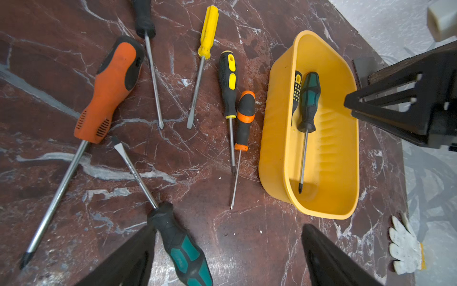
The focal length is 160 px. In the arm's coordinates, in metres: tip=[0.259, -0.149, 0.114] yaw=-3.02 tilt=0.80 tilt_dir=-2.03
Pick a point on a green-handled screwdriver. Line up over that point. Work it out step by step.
Green-handled screwdriver: at (181, 245)
Going straight down, the gripper lands at: (182, 203)
Error right in the picture ≈ -0.007 m
Error up in the picture ≈ -0.031 m
Picture right, in the arm's axes = (cos(yaw), sin(yaw)) = (cos(-3.02), sin(-3.02)) = (-0.993, -0.121)
Picture up, in the arm's axes = (-sin(yaw), cos(yaw)) = (0.121, -0.993)
Move = error right × picture right + error up × picture up = -0.007 × (-0.993, -0.121) + (-0.031) × (0.121, -0.993) = (0.003, 0.032) m
Goal = tip + move = (0.259, -0.149) + (0.003, 0.032) = (0.262, -0.117) m
Length of the move = √(0.003² + 0.032²) = 0.032 m
Lined up already (within 0.02 m)? 0.032 ≥ 0.02, so no
